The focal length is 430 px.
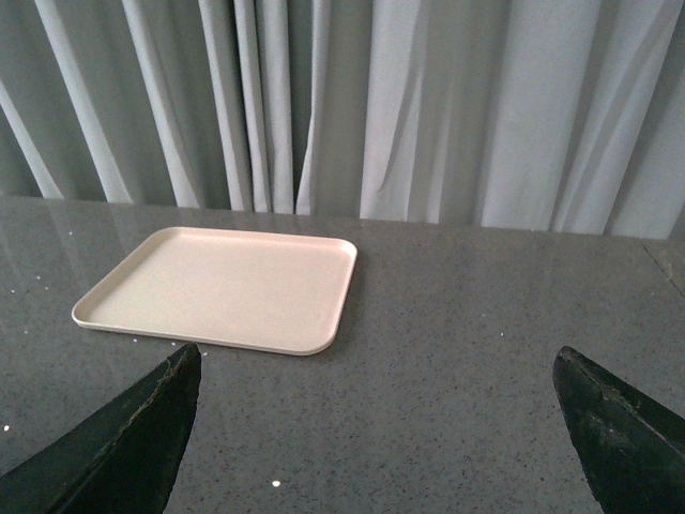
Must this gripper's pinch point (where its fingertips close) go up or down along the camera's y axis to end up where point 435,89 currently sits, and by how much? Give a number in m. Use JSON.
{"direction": "up", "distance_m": 0.249}

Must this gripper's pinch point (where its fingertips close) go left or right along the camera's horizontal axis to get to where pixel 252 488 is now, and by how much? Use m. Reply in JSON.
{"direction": "left", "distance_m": 0.076}

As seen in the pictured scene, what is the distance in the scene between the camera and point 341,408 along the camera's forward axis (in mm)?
379

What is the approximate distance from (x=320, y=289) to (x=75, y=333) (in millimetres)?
277

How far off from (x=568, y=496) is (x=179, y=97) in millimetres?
685

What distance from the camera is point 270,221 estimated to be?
0.696m

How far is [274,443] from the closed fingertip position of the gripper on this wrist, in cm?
28.7

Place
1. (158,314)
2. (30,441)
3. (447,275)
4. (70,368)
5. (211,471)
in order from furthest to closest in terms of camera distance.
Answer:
(447,275)
(158,314)
(70,368)
(30,441)
(211,471)

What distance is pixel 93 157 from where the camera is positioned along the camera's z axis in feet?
2.379

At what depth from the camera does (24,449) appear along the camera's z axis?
0.347m

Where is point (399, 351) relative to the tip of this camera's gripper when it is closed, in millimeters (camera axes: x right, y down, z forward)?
(51, 69, 338)

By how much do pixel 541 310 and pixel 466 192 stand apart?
23.8 centimetres

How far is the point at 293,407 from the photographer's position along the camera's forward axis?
381 mm

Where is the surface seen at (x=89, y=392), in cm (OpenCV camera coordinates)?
(-23.8, 12.2, 39.6)

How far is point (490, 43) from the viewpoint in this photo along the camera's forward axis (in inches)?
21.21

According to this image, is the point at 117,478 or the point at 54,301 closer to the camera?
the point at 117,478

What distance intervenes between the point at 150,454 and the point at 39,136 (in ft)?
2.775

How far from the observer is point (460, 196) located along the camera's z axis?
66.6cm

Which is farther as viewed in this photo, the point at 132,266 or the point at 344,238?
the point at 344,238

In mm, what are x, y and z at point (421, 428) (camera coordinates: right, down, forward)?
(66, 141, 360)

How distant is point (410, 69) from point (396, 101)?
0.144 ft

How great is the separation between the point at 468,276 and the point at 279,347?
26.6 cm

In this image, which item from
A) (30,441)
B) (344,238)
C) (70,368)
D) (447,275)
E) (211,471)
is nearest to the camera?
(211,471)

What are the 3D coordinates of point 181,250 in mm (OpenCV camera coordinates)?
(-232, -18, 612)

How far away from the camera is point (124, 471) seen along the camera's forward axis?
7.0 centimetres

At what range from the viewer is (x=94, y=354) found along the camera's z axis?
1.435ft
